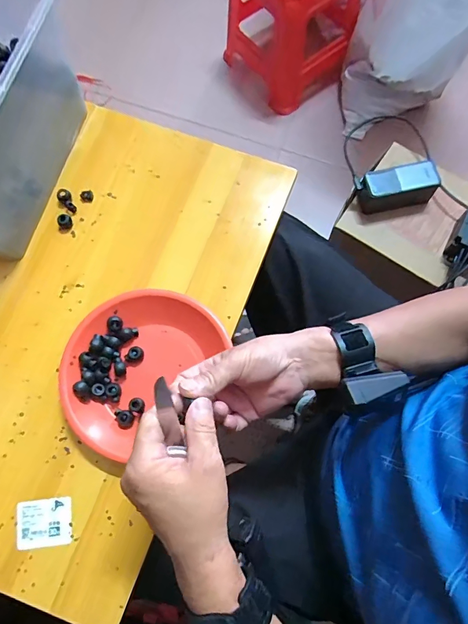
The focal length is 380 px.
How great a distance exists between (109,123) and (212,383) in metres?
0.421

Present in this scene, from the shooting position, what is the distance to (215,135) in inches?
46.27

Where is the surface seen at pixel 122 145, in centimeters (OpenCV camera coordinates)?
(-15.0, -22.1, 55.5)

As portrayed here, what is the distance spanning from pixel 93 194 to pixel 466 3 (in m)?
0.844

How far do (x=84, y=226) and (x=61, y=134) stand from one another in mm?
131

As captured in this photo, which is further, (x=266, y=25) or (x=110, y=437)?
(x=266, y=25)

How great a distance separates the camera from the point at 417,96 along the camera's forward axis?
3.519 feet

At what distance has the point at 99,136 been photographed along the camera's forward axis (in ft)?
1.843

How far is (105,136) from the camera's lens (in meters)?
0.562

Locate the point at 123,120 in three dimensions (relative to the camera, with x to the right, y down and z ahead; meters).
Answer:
(-0.149, -0.255, 0.561)

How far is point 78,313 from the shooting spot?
0.481 metres

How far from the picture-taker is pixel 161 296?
45.4 centimetres

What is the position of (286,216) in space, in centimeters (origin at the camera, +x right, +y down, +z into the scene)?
(7.4, -12.7, 53.5)

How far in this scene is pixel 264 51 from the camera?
3.605ft

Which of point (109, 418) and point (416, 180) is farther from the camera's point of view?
point (416, 180)

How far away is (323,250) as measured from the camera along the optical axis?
53.8 cm

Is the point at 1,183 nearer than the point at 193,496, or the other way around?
the point at 193,496

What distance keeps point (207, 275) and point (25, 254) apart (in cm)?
23.1

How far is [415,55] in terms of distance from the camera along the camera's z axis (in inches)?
36.91

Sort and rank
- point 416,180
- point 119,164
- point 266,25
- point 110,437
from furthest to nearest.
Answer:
point 266,25 → point 416,180 → point 119,164 → point 110,437

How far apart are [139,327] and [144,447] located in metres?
0.201

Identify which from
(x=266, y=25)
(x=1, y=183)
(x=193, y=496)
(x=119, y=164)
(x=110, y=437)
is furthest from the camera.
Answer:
(x=266, y=25)

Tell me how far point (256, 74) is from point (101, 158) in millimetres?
791
